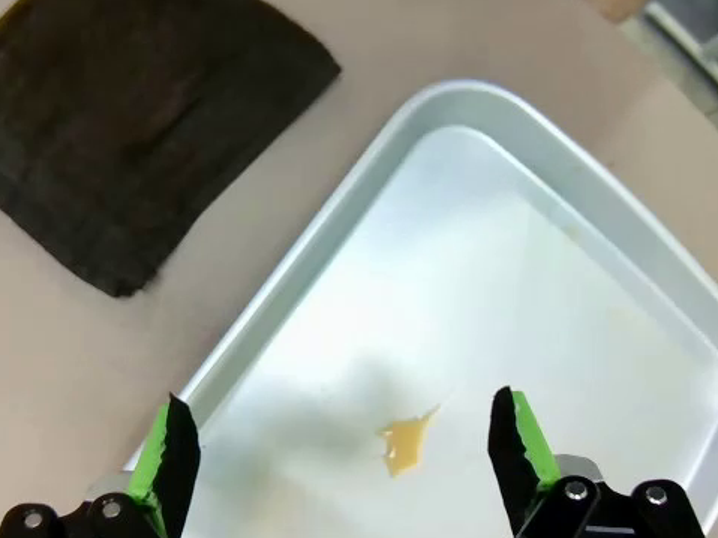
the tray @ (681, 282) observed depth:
11in
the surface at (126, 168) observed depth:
9in
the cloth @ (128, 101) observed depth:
9in
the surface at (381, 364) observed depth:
10in
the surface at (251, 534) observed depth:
9in
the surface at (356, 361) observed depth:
10in
